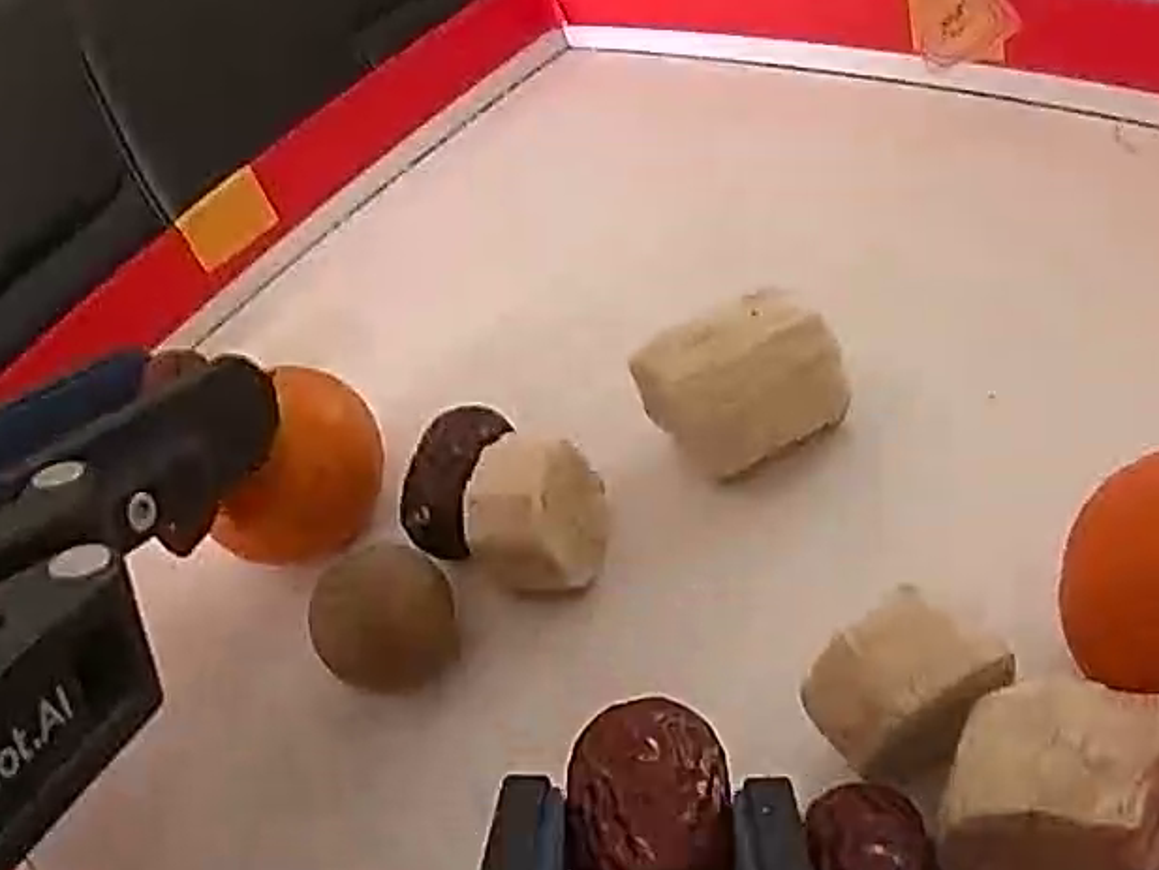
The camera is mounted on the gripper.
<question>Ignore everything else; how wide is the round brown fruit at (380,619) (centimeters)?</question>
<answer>~2.2 cm</answer>
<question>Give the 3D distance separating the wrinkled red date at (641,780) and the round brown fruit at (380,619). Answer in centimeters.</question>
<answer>~6.2 cm</answer>
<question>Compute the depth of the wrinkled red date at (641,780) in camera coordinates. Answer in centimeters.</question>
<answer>~11.7 cm</answer>
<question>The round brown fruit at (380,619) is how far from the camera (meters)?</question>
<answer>~0.165 m</answer>
